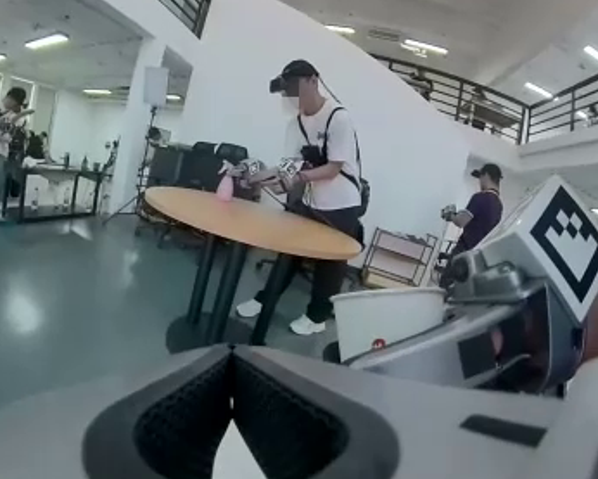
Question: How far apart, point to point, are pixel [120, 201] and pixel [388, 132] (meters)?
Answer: Approximately 3.40 meters.

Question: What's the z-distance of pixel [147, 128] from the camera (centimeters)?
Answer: I'd say 265 centimeters.

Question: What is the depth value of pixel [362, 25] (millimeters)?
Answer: It's about 5965 millimeters away.

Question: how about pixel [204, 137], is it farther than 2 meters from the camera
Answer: Yep

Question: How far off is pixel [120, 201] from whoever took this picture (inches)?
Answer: 104 inches.

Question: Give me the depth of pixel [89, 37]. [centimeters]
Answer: The depth is 237 centimeters.

